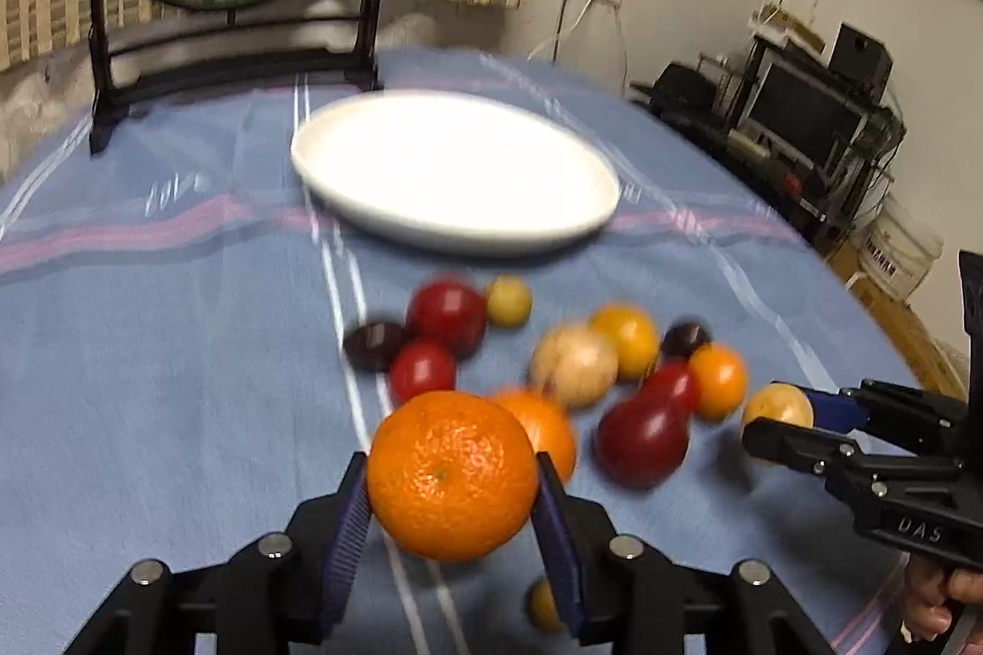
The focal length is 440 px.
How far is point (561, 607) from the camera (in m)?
0.077
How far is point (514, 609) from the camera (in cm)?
13.9
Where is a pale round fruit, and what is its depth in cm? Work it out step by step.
Position in the image: (575, 361)
Opposite edges: (538, 344), (611, 387)
Size in pixels = √((611 - 538)² + (387 - 344)²) = 85 px
Physical size ≈ 3.9 cm
Distance from the camera = focal length × physical size / size in pixels = 440 × 3.9 / 85 = 20.2 cm
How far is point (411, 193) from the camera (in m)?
0.307
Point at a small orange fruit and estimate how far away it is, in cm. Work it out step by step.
Position in the image: (450, 478)
Opposite edges: (367, 476), (537, 476)
Size in pixels = 537 - 367 = 170 px
Physical size ≈ 4.3 cm
Distance from the camera = focal length × physical size / size in pixels = 440 × 4.3 / 170 = 11.1 cm
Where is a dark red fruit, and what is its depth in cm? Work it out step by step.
Position in the image: (447, 312)
Opposite edges: (412, 296), (484, 332)
Size in pixels = √((484 - 412)² + (332 - 296)²) = 80 px
Physical size ≈ 3.7 cm
Distance from the camera = focal length × physical size / size in pixels = 440 × 3.7 / 80 = 20.4 cm
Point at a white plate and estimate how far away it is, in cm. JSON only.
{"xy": [455, 172], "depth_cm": 34.0}
